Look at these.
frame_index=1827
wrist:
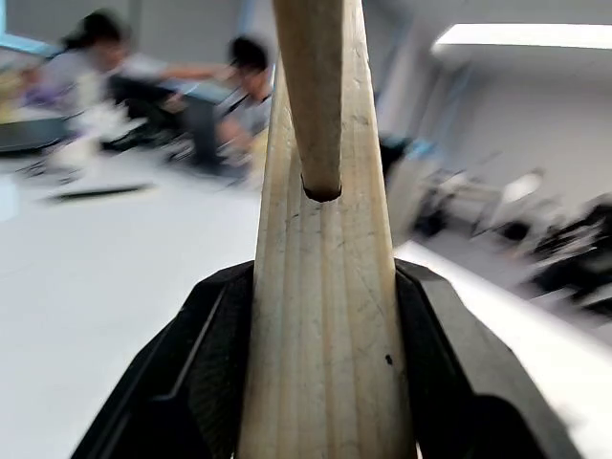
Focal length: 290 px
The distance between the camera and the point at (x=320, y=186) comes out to 84 millimetres.
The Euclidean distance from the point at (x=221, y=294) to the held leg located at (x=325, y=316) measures 28 millimetres.
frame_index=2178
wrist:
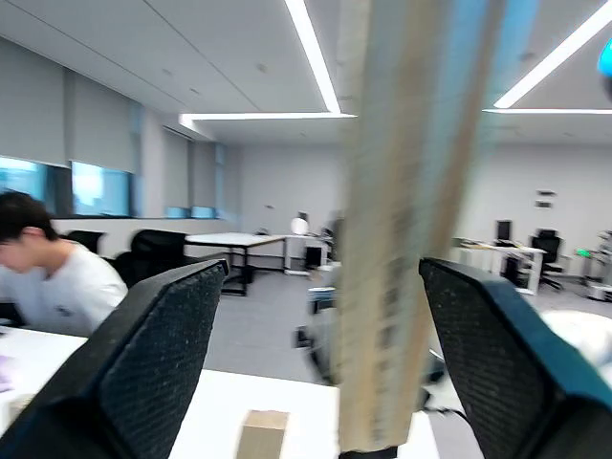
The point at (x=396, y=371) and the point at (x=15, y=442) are 112 millimetres apart.
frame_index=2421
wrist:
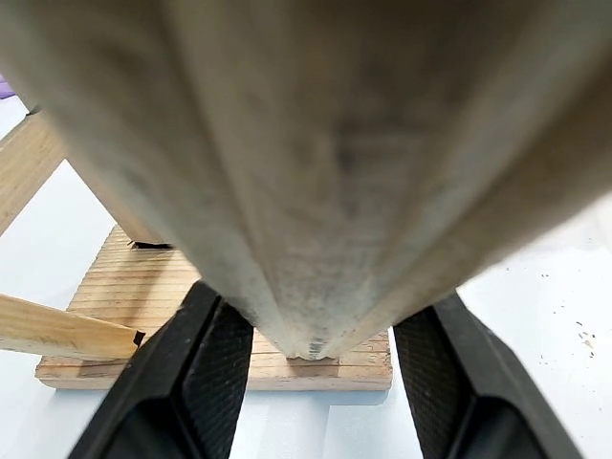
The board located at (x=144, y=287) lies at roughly 199 millimetres from the camera.
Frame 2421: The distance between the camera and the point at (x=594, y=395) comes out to 172 millimetres.
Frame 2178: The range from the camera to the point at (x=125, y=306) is 62 millimetres.
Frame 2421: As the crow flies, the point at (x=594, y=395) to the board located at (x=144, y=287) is 295 millimetres.
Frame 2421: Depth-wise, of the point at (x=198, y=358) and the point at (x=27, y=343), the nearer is the point at (x=198, y=358).
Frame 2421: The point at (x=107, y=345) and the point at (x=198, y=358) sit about 140 millimetres from each other.
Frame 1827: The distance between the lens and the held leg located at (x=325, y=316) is 78 millimetres.
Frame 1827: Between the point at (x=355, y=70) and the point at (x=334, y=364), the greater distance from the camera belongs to the point at (x=355, y=70).
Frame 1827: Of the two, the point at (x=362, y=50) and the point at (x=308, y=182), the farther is the point at (x=362, y=50).
